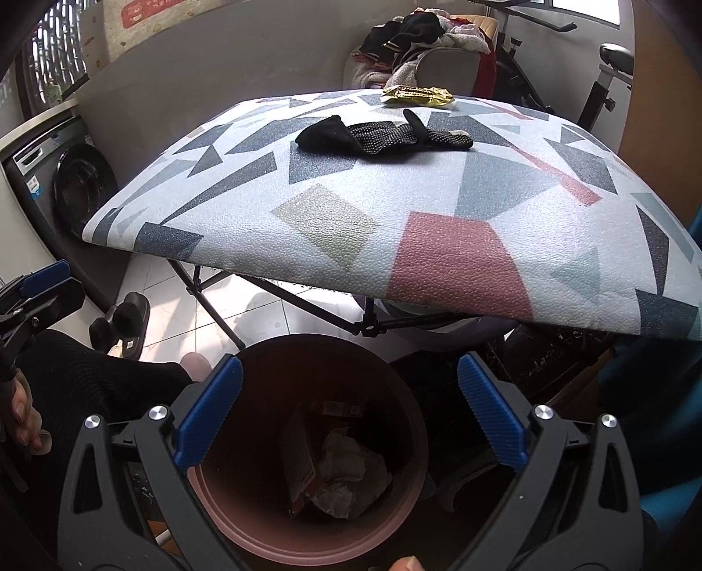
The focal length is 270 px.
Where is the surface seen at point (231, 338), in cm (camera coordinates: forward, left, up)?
(65.3, 31.7, -15.0)

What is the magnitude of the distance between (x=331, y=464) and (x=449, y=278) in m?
0.309

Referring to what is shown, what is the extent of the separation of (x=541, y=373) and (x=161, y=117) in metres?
1.817

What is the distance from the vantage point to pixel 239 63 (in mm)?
871

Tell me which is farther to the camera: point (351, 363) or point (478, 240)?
point (351, 363)

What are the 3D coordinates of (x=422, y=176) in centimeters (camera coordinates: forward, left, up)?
(21.2, -6.1, 8.9)

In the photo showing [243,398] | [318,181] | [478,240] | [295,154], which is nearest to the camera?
[478,240]

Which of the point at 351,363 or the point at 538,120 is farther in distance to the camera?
the point at 538,120

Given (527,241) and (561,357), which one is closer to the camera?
(527,241)

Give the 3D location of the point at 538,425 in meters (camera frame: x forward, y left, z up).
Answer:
(0.059, -0.057, -0.044)

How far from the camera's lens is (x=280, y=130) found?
0.359m

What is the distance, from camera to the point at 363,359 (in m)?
0.281

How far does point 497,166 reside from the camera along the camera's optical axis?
8.69 inches

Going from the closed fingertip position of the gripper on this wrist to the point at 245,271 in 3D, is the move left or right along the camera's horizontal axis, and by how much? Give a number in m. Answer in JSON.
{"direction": "left", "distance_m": 0.075}

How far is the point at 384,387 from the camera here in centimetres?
27.1

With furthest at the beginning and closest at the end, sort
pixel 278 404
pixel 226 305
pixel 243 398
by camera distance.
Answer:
pixel 226 305 > pixel 278 404 > pixel 243 398

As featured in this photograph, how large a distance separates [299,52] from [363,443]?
4.801 ft

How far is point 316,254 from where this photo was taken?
0.168m

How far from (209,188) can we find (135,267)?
117.1 cm

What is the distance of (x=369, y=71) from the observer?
893 millimetres

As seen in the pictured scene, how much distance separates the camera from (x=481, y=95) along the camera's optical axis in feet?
2.602

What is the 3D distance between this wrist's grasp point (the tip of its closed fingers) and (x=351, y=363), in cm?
17.4

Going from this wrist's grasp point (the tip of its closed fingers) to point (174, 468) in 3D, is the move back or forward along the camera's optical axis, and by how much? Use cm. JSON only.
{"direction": "back", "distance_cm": 8.5}

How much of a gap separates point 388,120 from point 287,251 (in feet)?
0.922

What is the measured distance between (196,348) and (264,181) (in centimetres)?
66.6

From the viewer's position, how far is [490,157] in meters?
0.234

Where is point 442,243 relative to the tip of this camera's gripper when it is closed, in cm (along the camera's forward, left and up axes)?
(2.8, -5.5, 6.0)
